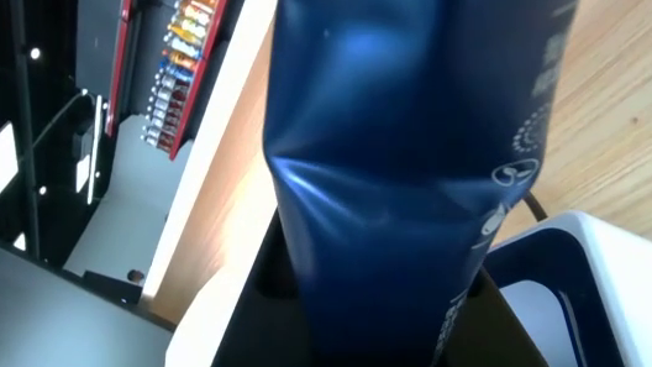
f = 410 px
the point at (88, 43) camera range (m) ... 1.999
Euclidean the point at (618, 47)–the point at (567, 336) (m) ... 0.181
the point at (180, 87) distance from viewpoint (m) ... 1.963
